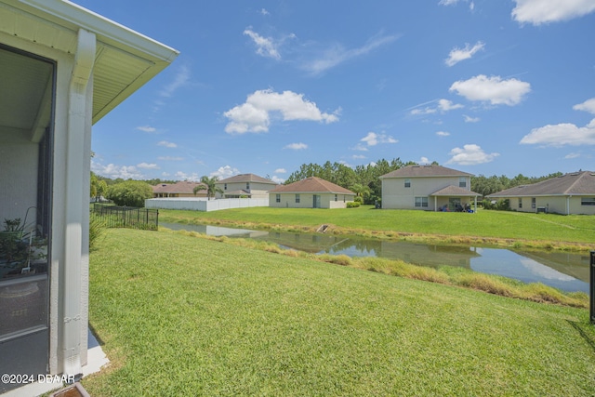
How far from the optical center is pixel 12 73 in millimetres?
3133

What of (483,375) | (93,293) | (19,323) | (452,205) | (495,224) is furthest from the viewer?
(452,205)

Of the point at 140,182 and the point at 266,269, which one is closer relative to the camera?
the point at 266,269

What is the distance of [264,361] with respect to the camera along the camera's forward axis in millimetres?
2723

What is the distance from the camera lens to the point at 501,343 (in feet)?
10.9

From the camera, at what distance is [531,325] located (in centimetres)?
404

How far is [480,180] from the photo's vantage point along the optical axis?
57750mm

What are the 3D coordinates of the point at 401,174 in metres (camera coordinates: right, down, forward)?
(12.03, -2.81, 30.84)

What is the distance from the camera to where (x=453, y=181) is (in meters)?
29.0

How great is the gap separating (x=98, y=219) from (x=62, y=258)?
872 centimetres

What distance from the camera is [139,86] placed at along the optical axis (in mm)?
3229

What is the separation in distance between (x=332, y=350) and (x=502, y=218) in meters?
24.3

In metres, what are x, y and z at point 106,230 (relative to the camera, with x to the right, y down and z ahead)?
(-7.82, 1.29, 10.88)

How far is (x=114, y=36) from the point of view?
7.94 feet

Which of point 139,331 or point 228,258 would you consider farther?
point 228,258

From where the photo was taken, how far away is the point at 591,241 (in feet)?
49.4

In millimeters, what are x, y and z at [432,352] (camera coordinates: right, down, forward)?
(1525, 1740, 2996)

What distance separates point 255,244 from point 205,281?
23.9 ft

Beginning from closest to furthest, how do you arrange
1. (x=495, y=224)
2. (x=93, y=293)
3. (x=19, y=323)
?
1. (x=19, y=323)
2. (x=93, y=293)
3. (x=495, y=224)

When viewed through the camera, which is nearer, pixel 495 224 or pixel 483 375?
pixel 483 375

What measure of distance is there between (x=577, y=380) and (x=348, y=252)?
36.2ft

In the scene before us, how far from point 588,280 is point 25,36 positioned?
1496 centimetres

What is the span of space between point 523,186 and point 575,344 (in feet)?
132
